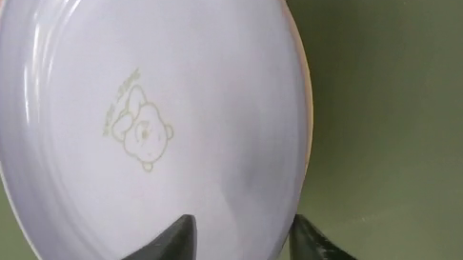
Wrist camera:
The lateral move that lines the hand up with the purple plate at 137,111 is 54 mm left.
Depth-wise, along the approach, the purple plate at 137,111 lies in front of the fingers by 66 mm.
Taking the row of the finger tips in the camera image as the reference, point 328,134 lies above it.
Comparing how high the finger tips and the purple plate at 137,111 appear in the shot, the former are lower.
